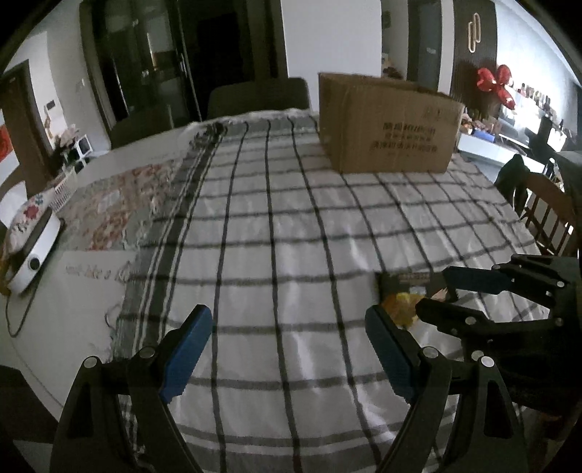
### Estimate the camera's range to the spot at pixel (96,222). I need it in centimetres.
Approximately 33.9 cm.

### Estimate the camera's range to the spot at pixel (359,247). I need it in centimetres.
Approximately 24.2 cm.

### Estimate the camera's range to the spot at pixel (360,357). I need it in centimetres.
Approximately 16.6 cm.

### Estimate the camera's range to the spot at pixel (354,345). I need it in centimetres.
Approximately 17.4 cm.

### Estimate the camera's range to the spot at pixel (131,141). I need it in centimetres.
Approximately 69.3 cm.

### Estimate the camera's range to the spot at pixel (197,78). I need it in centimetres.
Approximately 116.0 cm.

